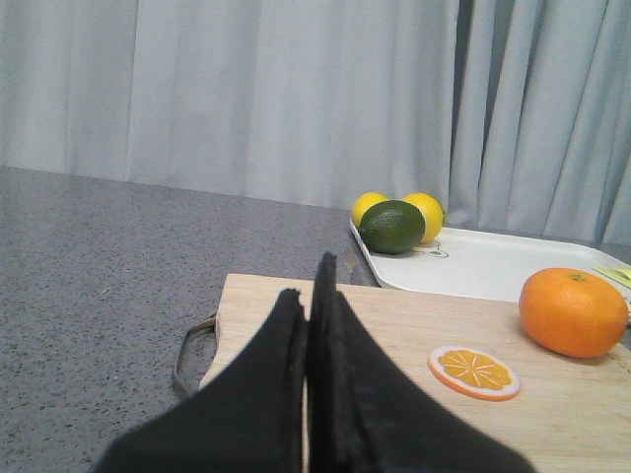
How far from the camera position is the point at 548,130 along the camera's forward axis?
2.637 ft

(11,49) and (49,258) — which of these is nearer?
(49,258)

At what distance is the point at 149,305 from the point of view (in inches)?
14.76

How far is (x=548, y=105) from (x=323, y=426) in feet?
2.72

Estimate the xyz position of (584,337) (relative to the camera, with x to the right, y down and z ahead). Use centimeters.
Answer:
(19.2, 8.8, 34.9)

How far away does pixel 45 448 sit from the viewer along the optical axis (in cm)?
22.5

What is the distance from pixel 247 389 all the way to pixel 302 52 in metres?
0.71

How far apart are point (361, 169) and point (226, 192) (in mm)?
222

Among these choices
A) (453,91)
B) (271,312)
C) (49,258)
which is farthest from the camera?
(453,91)

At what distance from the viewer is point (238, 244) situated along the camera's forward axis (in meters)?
0.55

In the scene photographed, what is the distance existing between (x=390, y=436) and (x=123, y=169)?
0.76m

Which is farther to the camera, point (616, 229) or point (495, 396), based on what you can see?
point (616, 229)

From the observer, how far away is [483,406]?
0.28m

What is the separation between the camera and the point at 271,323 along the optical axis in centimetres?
10.3

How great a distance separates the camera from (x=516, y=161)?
0.82 m

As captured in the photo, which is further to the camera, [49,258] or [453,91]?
[453,91]

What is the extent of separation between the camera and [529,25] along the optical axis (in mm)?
756

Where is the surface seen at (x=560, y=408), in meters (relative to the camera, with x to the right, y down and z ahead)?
(0.148, 0.118, 0.296)

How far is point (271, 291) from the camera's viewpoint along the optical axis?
39.7 cm

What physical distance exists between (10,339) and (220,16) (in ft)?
1.77

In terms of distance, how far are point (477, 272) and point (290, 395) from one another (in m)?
0.53

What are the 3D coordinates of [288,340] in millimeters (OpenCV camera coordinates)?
(-5, 24, 94)

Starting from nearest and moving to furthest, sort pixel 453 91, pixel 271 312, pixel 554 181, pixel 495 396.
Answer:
1. pixel 271 312
2. pixel 495 396
3. pixel 453 91
4. pixel 554 181
